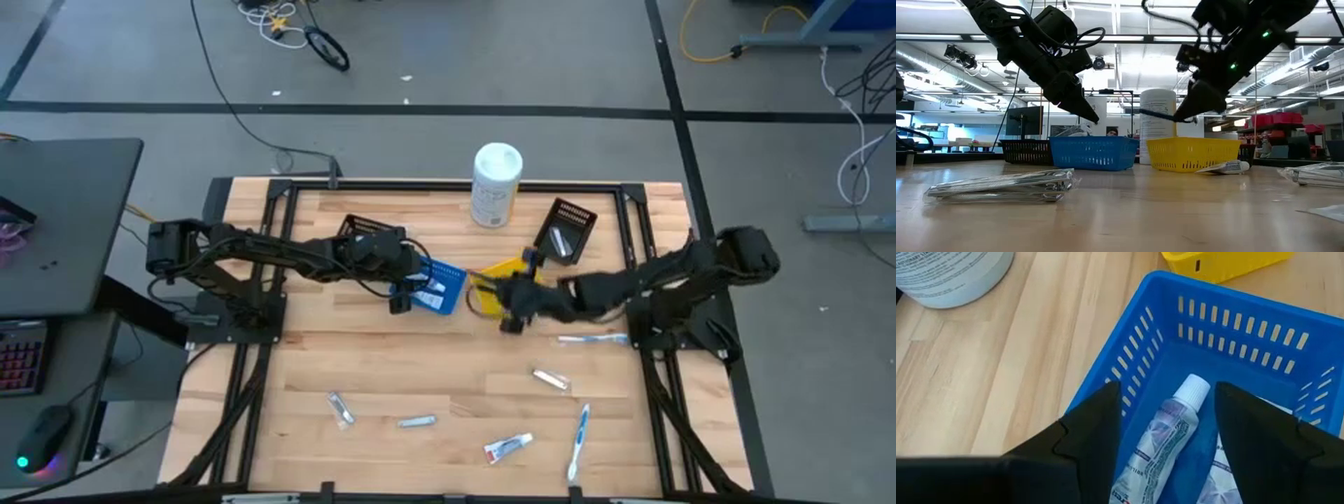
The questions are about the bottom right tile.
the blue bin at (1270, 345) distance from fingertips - 3.9 inches.
